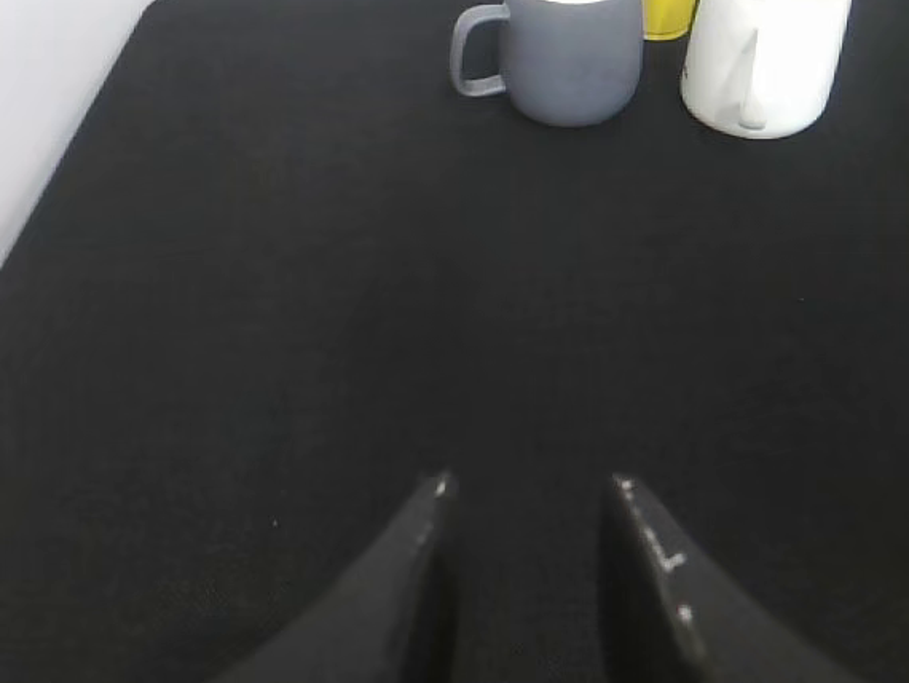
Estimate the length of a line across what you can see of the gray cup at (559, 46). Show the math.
True size ≈ 11.4 cm
Edge pixels: (452, 43), (642, 50)
Size in the image = √((642 − 452)² + (50 − 43)²) = 190 px
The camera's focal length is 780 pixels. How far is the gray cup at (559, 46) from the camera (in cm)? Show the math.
Distance = focal length × true size ÷ size in the image = 780 × 11.4 ÷ 190 = 46.8 cm
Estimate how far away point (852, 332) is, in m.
0.37
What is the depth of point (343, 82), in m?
0.53
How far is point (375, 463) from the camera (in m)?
0.33
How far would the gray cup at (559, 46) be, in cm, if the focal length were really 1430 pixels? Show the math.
Distance = focal length × true size ÷ size in the image = 1430 × 11.4 ÷ 190 = 85.8 cm
